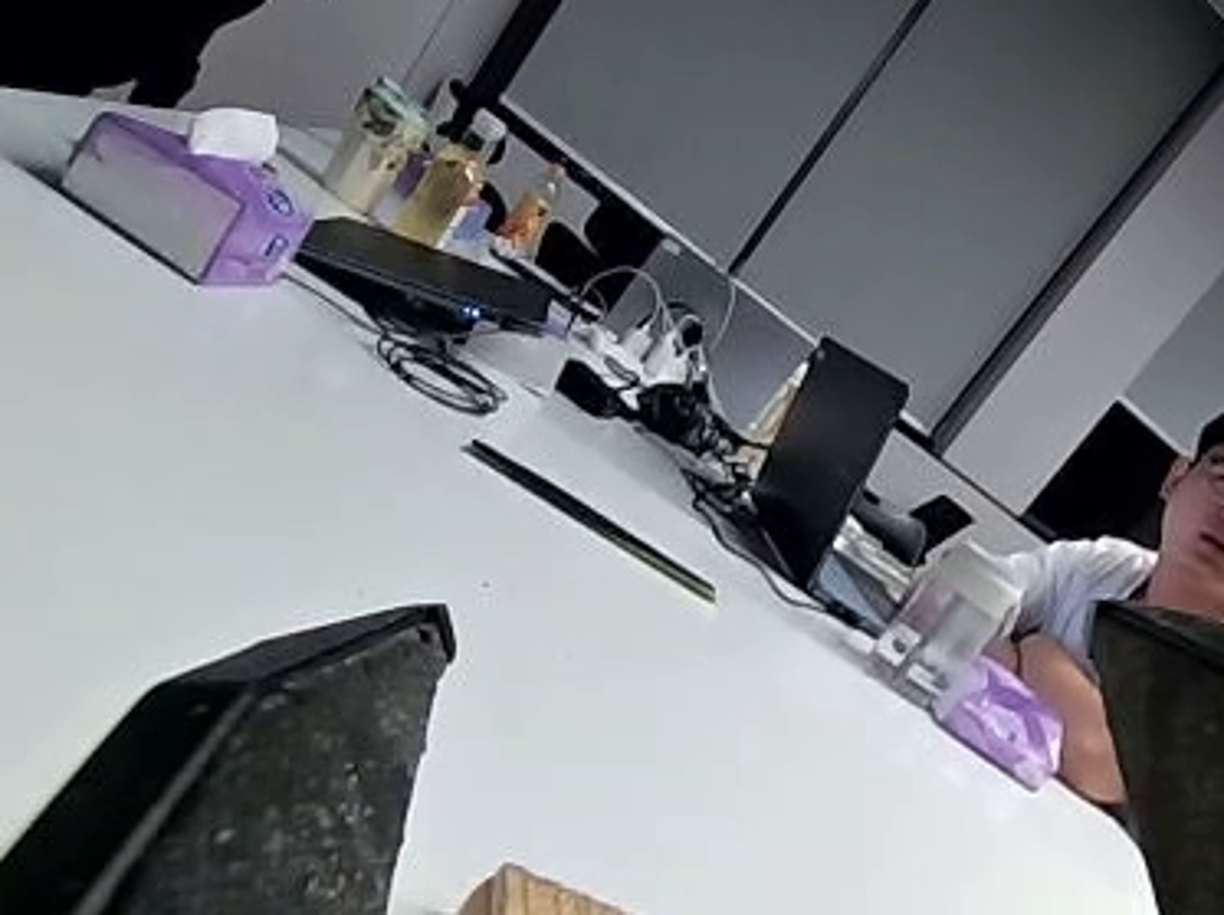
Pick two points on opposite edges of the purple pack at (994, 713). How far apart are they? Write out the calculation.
True size ≈ 12.2 cm
Edge pixels: (956, 686), (1057, 758)
Size in pixels = sqrt((1057 - 956)^2 + (758 - 686)^2) = 124 px
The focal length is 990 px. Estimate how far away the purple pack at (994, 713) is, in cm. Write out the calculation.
Depth = focal length * true size / size in pixels = 990 * 12.2 / 124 = 97.4 cm
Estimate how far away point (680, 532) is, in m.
0.910
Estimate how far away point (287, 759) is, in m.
0.070
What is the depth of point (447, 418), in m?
0.740
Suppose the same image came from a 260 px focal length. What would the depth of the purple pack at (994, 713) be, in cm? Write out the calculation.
Depth = focal length * true size / size in pixels = 260 * 12.2 / 124 = 25.6 cm
